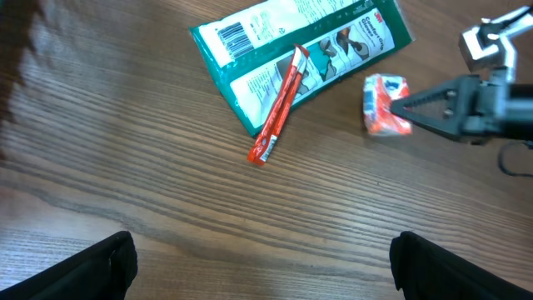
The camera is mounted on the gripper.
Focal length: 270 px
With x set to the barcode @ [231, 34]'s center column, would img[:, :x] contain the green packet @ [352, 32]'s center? no
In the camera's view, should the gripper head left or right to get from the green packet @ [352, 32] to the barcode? left
